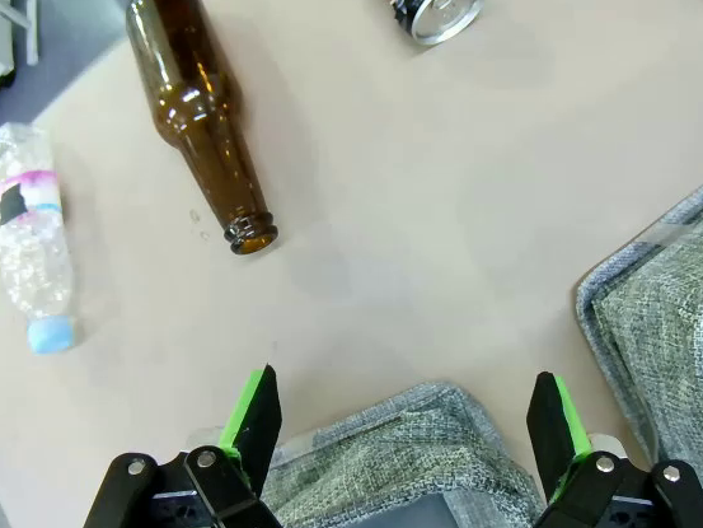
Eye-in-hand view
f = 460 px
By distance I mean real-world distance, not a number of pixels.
- how far point (56, 264) from point (238, 323)
A rough figure will do. Spell it out.
- six inches
- Give the 3D distance separating point (369, 46) and point (470, 351). A rough figure will do. Spell it out.
- seven inches
- Between point (470, 351) and point (140, 246), which is further from where the shot was taken?
- point (140, 246)
